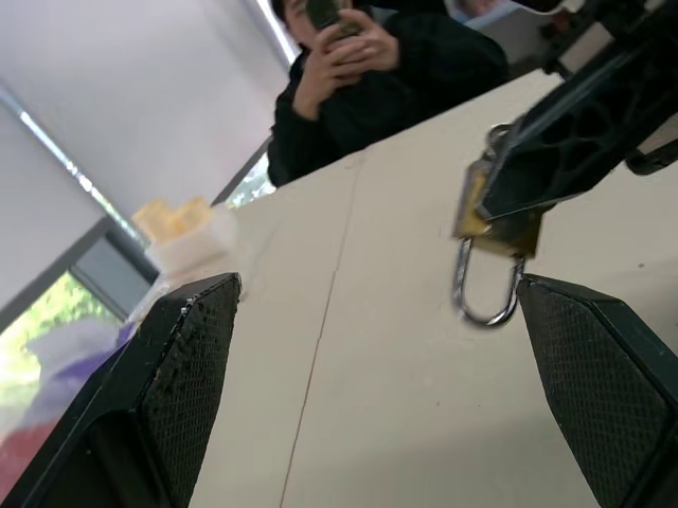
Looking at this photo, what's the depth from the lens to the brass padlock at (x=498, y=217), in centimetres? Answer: Roughly 12.0 cm from the viewpoint.
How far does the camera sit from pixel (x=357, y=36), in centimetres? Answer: Roughly 71.8 cm.
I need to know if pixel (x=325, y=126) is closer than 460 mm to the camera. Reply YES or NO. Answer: NO
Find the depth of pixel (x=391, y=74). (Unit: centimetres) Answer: Close to 79.7 cm.
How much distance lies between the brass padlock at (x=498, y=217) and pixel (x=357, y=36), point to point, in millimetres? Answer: It comes to 702 mm.
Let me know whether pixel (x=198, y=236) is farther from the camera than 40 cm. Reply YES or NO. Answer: YES
